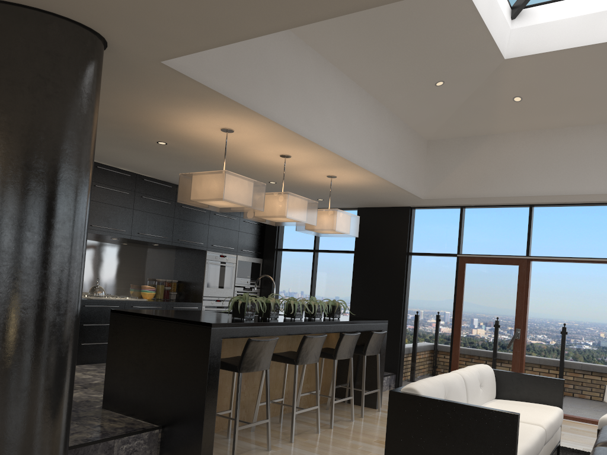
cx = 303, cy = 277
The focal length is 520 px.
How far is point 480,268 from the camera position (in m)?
7.25

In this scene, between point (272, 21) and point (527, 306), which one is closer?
point (272, 21)

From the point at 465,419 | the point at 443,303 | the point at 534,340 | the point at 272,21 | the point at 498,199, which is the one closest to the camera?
the point at 272,21

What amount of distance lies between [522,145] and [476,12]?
7.80 ft

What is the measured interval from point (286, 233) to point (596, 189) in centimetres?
486

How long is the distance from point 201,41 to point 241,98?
0.99 meters

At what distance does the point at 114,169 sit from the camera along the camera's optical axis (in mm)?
6665

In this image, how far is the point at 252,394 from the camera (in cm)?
520

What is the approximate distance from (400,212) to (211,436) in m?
5.06

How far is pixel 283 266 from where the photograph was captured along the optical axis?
9.19 m

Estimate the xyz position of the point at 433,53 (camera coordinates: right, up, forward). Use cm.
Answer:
(128, 220, 513)

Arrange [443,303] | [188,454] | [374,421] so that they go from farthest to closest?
[443,303] → [374,421] → [188,454]

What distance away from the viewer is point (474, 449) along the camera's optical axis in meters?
3.14

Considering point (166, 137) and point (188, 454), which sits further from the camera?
point (166, 137)

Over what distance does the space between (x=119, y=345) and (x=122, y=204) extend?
2961 mm

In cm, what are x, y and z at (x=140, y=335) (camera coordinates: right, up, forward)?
(-133, -47, 425)

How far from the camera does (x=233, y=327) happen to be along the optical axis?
403 centimetres

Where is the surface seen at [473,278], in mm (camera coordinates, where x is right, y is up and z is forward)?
(2367, -7, 7293)

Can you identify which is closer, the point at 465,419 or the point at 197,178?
the point at 465,419

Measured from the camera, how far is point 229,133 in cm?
479

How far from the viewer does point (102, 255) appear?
737 centimetres

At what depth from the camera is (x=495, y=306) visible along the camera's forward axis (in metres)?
7.11

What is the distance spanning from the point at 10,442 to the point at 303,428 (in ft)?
9.64
